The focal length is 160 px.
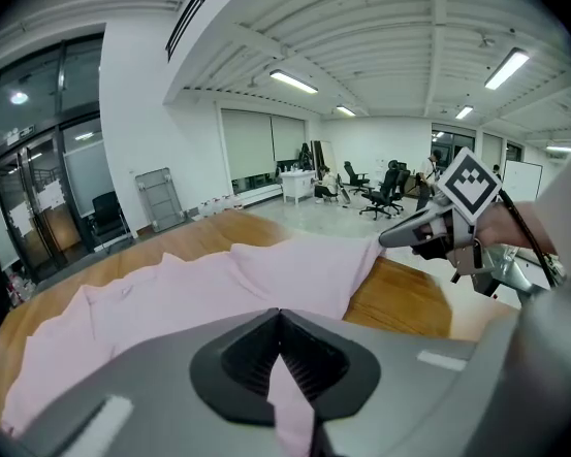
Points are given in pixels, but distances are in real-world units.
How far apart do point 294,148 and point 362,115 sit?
2664 millimetres

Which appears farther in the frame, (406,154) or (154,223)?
(406,154)

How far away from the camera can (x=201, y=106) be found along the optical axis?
252.9 cm

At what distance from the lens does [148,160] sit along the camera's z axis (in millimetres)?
2112

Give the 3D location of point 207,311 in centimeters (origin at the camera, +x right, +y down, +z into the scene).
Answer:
(-9.8, 10.4, 16.8)

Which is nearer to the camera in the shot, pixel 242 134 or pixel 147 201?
pixel 147 201

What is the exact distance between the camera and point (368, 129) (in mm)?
4576

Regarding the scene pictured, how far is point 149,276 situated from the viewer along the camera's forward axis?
22.9 cm

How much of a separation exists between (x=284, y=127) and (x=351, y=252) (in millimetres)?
5429

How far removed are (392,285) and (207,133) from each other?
3.84 metres

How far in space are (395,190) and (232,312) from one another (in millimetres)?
3981

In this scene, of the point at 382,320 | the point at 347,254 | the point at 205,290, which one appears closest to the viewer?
the point at 382,320

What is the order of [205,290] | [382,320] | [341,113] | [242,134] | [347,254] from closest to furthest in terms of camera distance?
[382,320], [205,290], [347,254], [242,134], [341,113]

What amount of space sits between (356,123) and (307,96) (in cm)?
230.5

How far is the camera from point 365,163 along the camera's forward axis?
5145 mm

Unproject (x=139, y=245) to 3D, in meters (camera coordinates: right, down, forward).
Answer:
(-0.440, 0.047, 0.361)

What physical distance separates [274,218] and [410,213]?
3192 millimetres

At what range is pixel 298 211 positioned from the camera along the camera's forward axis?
11.881 ft

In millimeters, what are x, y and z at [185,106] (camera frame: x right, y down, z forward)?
(-1937, -2455, 2287)

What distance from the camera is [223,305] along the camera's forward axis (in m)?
0.18

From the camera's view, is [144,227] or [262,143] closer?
[144,227]

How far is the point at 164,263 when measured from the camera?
0.839ft

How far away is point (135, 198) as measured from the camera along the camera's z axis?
6.863 feet
